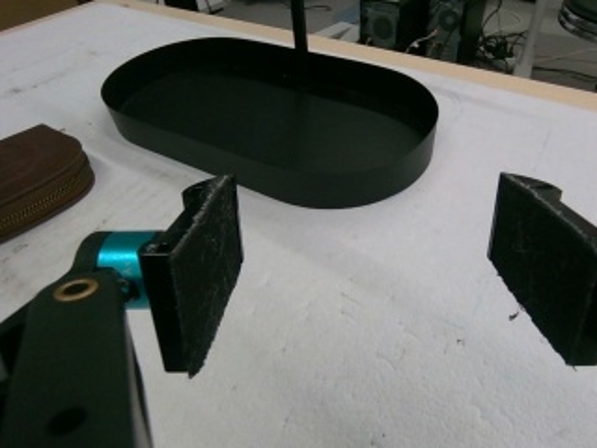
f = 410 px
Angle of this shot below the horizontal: 45°
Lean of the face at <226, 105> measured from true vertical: 89°
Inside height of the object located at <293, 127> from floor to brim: 0.03 m
